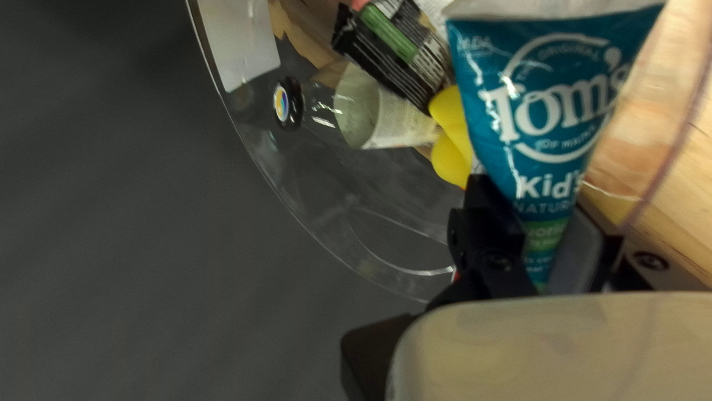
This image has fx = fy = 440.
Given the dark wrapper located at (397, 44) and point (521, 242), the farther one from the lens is the dark wrapper located at (397, 44).
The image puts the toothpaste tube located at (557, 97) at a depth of 110 mm.
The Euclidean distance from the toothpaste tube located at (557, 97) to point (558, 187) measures 27 mm.
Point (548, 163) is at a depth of 120 mm.
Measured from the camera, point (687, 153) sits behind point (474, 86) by 279 mm.
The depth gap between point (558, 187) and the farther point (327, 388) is 325 mm.
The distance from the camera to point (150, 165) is 460 mm.
